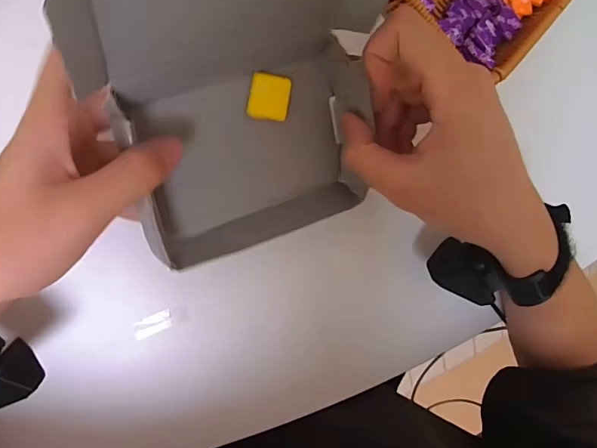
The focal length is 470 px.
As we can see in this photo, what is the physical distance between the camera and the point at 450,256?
0.996 ft

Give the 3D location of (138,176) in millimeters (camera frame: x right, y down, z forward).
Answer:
(-69, -21, 193)

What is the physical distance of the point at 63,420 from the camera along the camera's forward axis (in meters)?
0.288

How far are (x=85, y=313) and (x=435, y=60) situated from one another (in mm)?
263

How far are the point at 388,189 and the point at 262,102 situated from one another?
81 mm

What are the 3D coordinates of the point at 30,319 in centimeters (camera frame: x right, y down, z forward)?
(-18.0, 6.7, 27.4)

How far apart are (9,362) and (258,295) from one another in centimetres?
16.7

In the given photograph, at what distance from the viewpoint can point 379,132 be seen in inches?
10.58

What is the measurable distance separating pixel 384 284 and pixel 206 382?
145 millimetres

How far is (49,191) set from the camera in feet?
0.568

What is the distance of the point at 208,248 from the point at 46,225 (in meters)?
0.095

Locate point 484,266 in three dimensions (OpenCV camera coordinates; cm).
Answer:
(12.7, 2.8, 29.5)

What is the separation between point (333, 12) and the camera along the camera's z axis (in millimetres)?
217

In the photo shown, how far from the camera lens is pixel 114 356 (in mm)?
294

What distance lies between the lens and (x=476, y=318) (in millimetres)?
367

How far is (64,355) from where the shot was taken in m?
0.285

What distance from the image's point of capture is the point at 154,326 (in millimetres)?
298
